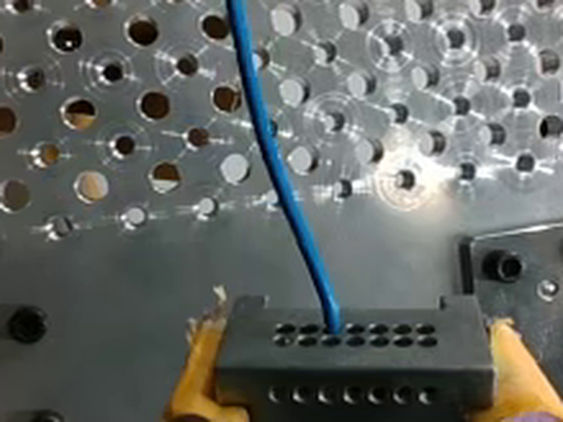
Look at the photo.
distance the surface at (430, 150) and the surface at (142, 307)
Use a full sentence. A straight line from the surface at (430, 150) to the surface at (142, 307) would be 0.097m long.
distance the surface at (140, 220) and the surface at (196, 29)
Use a full sentence. A straight line from the surface at (140, 220) to the surface at (196, 29) would be 0.055m long.
distance the surface at (453, 217) and the surface at (152, 111)
Use a full sentence. A straight line from the surface at (453, 217) to the surface at (152, 111) would be 0.095m long.
